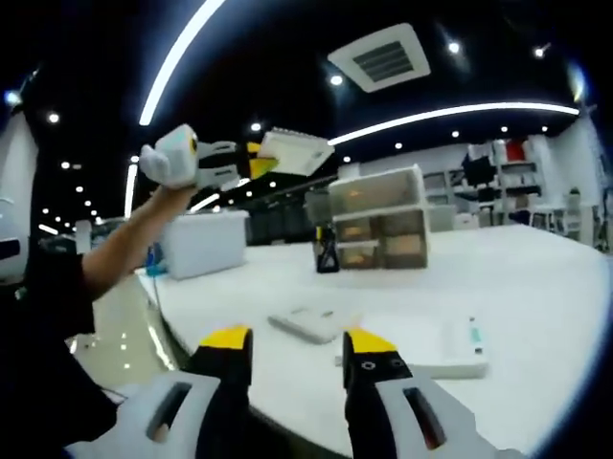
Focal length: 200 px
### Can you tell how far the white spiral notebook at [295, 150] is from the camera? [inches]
11.7

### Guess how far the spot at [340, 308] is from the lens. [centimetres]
27.6

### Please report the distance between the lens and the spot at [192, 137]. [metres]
0.217

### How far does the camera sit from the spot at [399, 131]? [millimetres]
3825

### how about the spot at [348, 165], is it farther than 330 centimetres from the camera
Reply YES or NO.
YES.

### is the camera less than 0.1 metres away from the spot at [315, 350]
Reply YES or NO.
NO.

